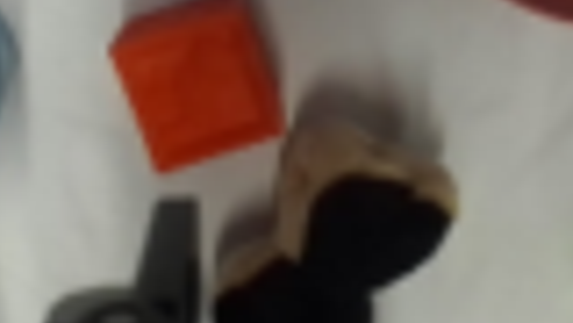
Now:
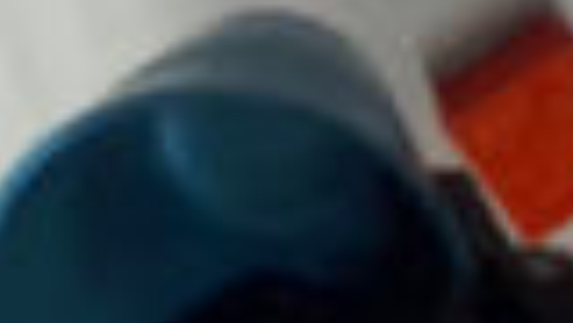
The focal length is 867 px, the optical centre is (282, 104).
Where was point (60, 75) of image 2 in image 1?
out of view
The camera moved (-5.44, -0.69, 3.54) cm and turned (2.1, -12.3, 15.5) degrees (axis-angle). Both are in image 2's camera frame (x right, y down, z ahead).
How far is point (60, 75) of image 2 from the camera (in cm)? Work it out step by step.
Match in image 1: out of view, so can't triangulate
Depth by eye ≈ 36.4 cm
